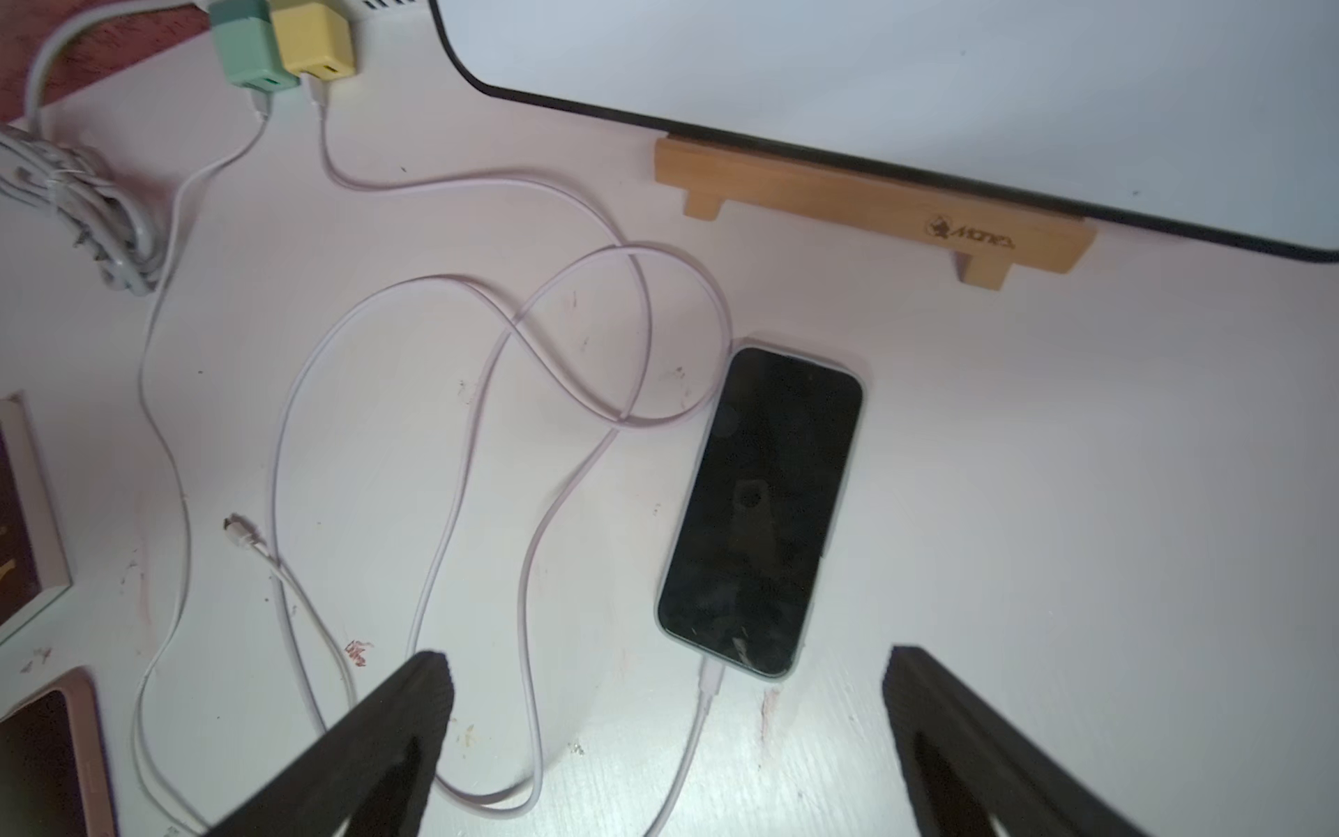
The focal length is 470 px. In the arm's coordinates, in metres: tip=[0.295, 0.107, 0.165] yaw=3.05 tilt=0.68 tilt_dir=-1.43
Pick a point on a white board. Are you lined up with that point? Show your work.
White board: at (941, 73)
Where the gripper would land if it went straight down: (718, 581)
Error right in the image ≈ 0.096 m
Error up in the image ≈ 0.189 m
Image right, in the arm's axes = (cos(yaw), sin(yaw)) = (cos(3.05), sin(3.05)) = (-0.996, 0.091)
Image up, in the arm's axes = (-sin(yaw), cos(yaw)) = (-0.091, -0.996)
Move = error right × image right + error up × image up = 0.096 × (-0.996, 0.091) + 0.189 × (-0.091, -0.996) = (-0.113, -0.180) m
Goal = tip + move = (0.295, 0.107) + (-0.113, -0.180) = (0.182, -0.073) m
Distance to move = √((-0.113)² + (-0.180)²) = 0.213 m
Lined up (within 0.02 m)? 0.213 ≥ 0.02, so no
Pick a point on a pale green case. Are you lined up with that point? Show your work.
Pale green case: at (759, 506)
Where the gripper would land if it went straight down: (718, 581)
Error right in the image ≈ 0.022 m
Error up in the image ≈ 0.034 m
Image right, in the arm's axes = (cos(yaw), sin(yaw)) = (cos(3.05), sin(3.05)) = (-0.996, 0.091)
Image up, in the arm's axes = (-sin(yaw), cos(yaw)) = (-0.091, -0.996)
Move = error right × image right + error up × image up = 0.022 × (-0.996, 0.091) + 0.034 × (-0.091, -0.996) = (-0.025, -0.032) m
Goal = tip + move = (0.295, 0.107) + (-0.025, -0.032) = (0.270, 0.075) m
Distance to move = √((-0.025)² + (-0.032)²) = 0.041 m
Lined up (within 0.02 m)? 0.041 ≥ 0.02, so no
